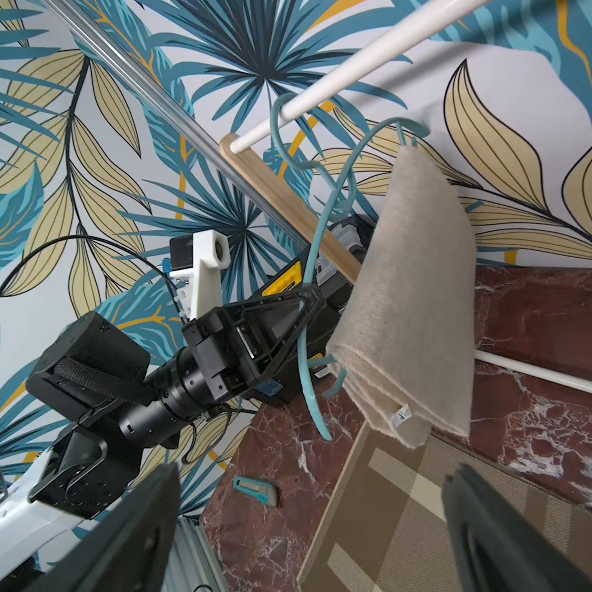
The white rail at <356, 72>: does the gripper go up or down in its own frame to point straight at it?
up

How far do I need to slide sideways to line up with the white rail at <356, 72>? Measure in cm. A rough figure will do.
right: 3 cm

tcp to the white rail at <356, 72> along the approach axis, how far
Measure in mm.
181 mm

